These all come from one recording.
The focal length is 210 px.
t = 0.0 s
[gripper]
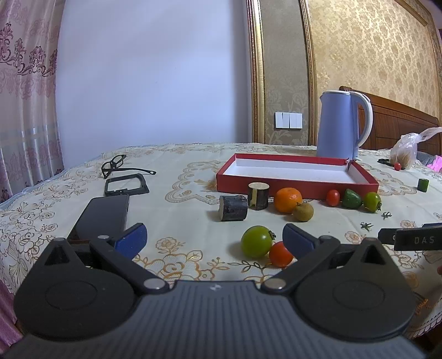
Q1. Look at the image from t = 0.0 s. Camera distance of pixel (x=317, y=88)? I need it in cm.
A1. Roughly 108 centimetres.

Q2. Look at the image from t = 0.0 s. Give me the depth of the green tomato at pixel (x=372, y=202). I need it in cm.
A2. The green tomato at pixel (x=372, y=202) sits about 26 centimetres away.

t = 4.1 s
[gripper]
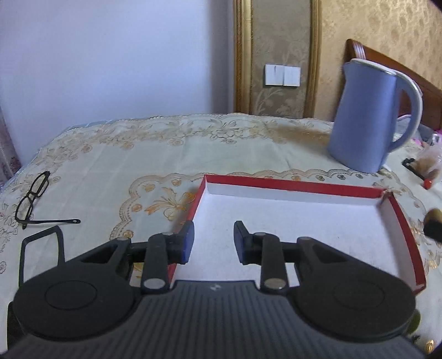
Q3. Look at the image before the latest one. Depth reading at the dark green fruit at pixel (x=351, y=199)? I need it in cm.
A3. About 28 centimetres from the camera.

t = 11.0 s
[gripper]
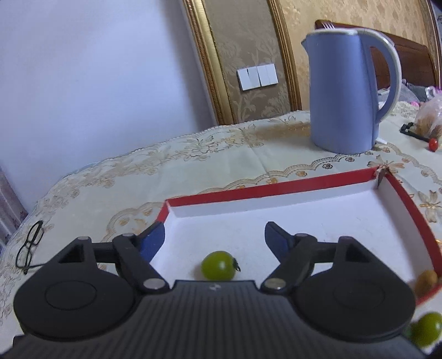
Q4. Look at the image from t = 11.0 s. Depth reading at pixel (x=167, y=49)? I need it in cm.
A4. Estimated at 72 centimetres.

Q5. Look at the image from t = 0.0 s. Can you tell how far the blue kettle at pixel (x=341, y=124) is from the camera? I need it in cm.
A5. Roughly 53 centimetres.

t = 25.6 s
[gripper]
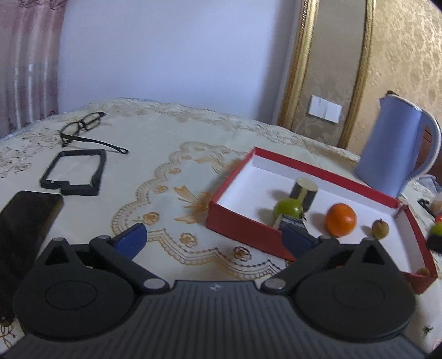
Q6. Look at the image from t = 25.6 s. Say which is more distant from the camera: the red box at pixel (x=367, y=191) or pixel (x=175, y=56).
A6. Pixel (x=175, y=56) is the farther one.

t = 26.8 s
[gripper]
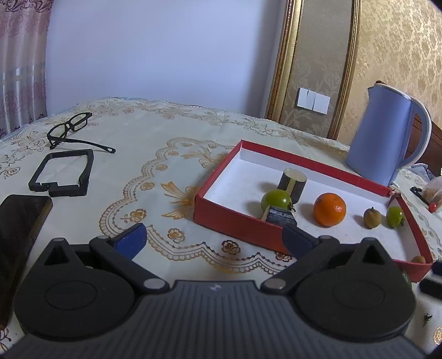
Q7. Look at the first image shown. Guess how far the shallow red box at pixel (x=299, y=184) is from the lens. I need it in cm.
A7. It's roughly 33 centimetres from the lens.

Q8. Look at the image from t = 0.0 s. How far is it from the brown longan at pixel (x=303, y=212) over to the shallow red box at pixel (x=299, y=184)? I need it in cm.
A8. It comes to 8 centimetres.

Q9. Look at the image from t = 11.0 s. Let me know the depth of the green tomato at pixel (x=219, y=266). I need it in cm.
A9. I'd estimate 18 centimetres.

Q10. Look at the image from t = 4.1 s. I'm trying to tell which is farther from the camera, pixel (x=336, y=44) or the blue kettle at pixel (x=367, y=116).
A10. Pixel (x=336, y=44) is deeper.

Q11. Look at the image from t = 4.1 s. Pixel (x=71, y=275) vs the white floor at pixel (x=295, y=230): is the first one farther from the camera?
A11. No.

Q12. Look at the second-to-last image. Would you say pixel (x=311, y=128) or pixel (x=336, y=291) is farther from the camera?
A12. Pixel (x=311, y=128), I'd say.

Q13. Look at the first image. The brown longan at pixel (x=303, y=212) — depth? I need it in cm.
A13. It's 26 centimetres away.

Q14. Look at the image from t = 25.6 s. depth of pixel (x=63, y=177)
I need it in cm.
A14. Roughly 22 centimetres from the viewpoint.

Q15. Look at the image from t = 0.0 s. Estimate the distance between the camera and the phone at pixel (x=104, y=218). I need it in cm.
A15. Roughly 26 centimetres from the viewpoint.

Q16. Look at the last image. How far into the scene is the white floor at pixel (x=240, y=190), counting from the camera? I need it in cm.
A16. Somewhere near 27 centimetres.

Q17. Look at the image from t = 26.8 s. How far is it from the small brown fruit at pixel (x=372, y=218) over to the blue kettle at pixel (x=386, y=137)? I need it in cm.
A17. Just about 25 centimetres.

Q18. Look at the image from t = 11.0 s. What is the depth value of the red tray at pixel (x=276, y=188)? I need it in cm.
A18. Maybe 26 centimetres.

